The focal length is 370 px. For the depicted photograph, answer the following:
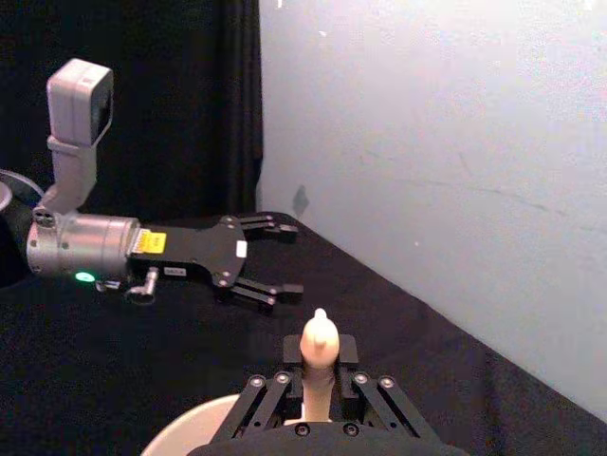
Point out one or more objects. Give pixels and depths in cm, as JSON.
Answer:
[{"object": "spoon", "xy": [319, 334], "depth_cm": 14.1}]

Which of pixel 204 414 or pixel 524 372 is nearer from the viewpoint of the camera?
pixel 204 414

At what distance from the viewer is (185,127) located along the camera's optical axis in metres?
0.904

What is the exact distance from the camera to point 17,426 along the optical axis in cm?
29.7

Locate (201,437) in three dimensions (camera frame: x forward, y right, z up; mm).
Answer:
(243, -66, -137)

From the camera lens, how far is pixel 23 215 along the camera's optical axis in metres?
0.295

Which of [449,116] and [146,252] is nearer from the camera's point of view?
[146,252]

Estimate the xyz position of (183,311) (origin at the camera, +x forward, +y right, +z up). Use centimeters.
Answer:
(47.2, -14.9, -10.5)

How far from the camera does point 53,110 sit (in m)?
0.220

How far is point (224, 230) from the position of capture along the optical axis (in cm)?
35.2

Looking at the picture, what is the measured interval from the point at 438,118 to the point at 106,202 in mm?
755

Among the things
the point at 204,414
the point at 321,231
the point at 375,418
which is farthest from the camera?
the point at 321,231

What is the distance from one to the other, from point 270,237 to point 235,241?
4.5cm

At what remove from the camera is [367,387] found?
12.9cm

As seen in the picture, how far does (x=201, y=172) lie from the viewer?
0.961 metres

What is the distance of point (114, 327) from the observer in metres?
0.429

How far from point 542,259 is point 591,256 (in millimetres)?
45

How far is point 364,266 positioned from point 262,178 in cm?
44.8
